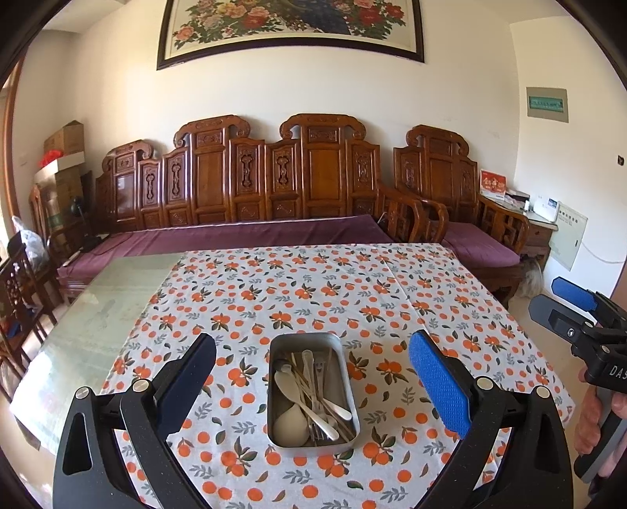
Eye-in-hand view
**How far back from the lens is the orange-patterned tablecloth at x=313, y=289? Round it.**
About 62 cm.

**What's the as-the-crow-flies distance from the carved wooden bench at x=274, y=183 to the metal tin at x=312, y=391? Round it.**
About 125 cm.

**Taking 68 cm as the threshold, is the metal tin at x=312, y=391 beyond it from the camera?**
No.

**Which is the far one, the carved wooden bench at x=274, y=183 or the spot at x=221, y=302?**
The carved wooden bench at x=274, y=183.

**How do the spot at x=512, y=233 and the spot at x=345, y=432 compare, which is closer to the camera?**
The spot at x=345, y=432.

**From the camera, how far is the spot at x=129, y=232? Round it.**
About 133 cm.

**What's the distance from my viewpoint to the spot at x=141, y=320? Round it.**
About 49 cm.

